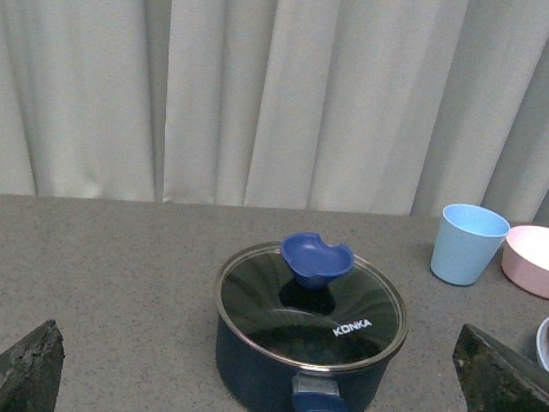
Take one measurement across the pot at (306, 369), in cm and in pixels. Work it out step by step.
True size ~ 13.4 cm
Edges: (223, 380), (379, 380)
Apparent size = 379 - 223 = 156 px
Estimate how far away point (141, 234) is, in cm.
65.3
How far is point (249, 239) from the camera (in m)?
0.66
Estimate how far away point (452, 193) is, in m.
0.74
